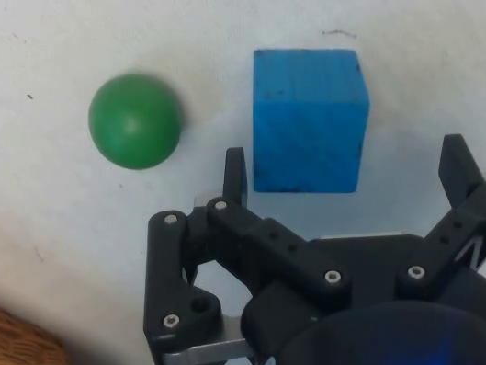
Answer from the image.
> Between the claim that the blue cube at column 308, row 119 is further left than the ball and the claim that the ball is further left than the blue cube at column 308, row 119, which is correct, the second claim or the first claim?
The second claim.
> Suppose someone rolled the ball directly at the blue cube at column 308, row 119. Would it head toward the right or left of the photo?
Right.
